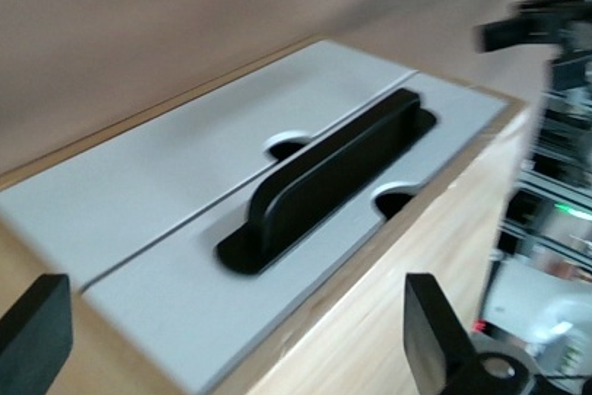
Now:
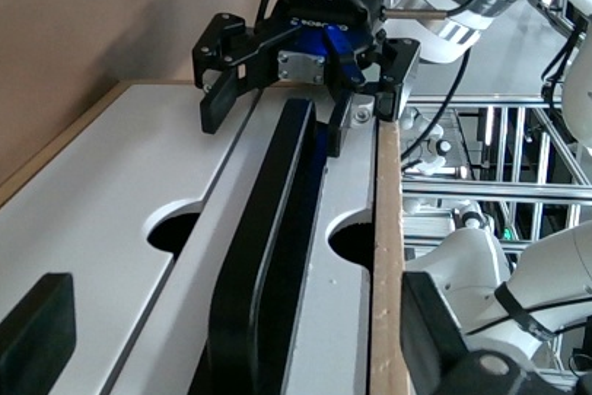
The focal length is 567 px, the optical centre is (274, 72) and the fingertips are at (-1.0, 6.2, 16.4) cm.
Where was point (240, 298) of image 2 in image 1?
[271, 194]
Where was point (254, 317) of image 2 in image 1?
[274, 207]
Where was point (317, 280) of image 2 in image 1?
[345, 214]
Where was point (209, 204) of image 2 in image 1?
[314, 141]
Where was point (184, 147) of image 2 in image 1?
[327, 97]
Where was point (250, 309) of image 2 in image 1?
[272, 201]
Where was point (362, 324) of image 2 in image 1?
[353, 247]
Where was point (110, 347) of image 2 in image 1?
[211, 195]
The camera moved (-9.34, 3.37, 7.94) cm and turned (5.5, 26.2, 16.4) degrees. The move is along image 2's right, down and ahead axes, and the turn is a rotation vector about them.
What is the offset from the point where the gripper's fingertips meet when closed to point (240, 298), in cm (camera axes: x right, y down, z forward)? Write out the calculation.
Match in image 1: (271, 194)
Lens distortion: small
Without the rotation = (271, 194) rotated by (-5.5, -26.2, -16.4) degrees = (42, 304)
Disparity in x = 42 - 240 = -198 px
Pixels from centre = 42 - 274 = -232 px
Depth = (focal length · move right - pixels from centre · move ahead) / disparity = (567 · (-9.34) - (-232) · 7.94) / (-198) = (-5295.78 - (-1842.08)) / (-198) = -3453.7 / (-198) = 17.4 cm
Right of the camera = (x - centre x) · depth / focal length = (240 - 274) · 17.4 / 567 = -1.0 cm
Down from the camera = (y - centre y) · depth / focal length = (298 - 72) · 17.4 / 567 = 6.9 cm
From the fingertips = (right, down, depth) - fingertips = (-1.0, 6.9, 17.4) - (-1.0, 6.2, 16.4) = (0.0, 0.7, 1.0) cm
Is that point where the fingertips would close? maybe
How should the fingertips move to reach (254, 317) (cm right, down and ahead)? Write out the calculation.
Match in image 1: (274, 207)
Lens distortion: small
Without the rotation = (274, 207) rotated by (-5.5, -26.2, -16.4) degrees = (49, 317)
Disparity in x = 49 - 254 = -205 px
Pixels from centre = 49 - 274 = -225 px
Depth = (focal length · move right - pixels from centre · move ahead) / disparity = (567 · (-9.34) - (-225) · 7.94) / (-205) = (-5295.78 - (-1786.5)) / (-205) = -3509.28 / (-205) = 17.1 cm
Right of the camera = (x - centre x) · depth / focal length = (254 - 274) · 17.1 / 567 = -0.6 cm
Down from the camera = (y - centre y) · depth / focal length = (317 - 72) · 17.1 / 567 = 7.4 cm
From the fingertips = (right, down, depth) - fingertips = (-0.6, 7.4, 17.1) - (-1.0, 6.2, 16.4) = (0.4, 1.2, 0.7) cm
Is that point where the fingertips would close? maybe
